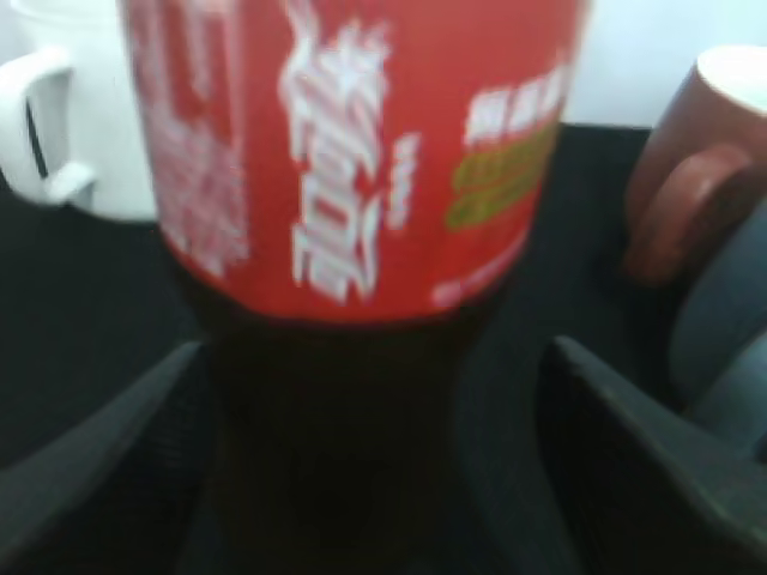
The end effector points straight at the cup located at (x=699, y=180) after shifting 114mm right and 14mm up.
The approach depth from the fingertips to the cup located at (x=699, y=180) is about 99mm.
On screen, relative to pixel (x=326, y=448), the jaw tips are higher.
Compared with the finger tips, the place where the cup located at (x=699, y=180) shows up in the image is higher.
